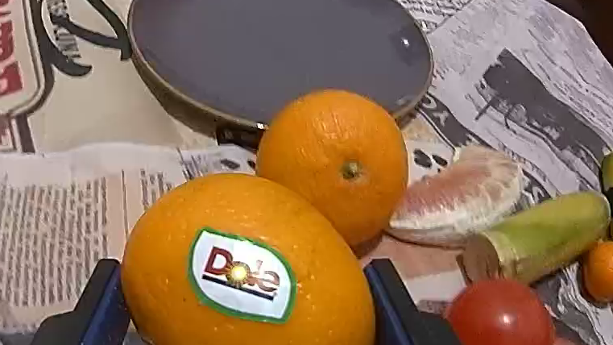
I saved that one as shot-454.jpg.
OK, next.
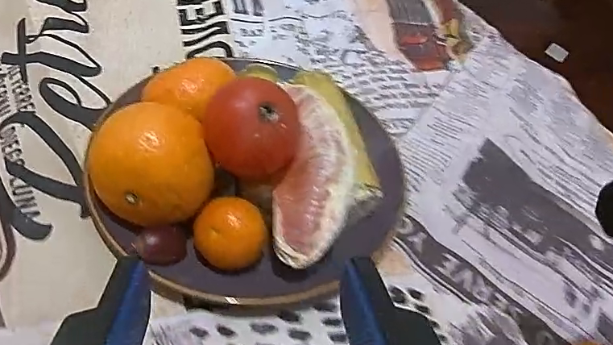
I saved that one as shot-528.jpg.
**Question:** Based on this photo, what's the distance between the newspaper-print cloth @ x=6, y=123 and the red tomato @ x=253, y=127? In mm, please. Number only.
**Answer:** 188

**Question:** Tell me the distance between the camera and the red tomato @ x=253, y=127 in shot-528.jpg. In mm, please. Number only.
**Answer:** 230

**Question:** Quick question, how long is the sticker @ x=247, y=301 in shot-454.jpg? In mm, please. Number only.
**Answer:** 20

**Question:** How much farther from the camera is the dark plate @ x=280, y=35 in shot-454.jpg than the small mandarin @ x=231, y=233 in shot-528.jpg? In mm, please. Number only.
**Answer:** 80

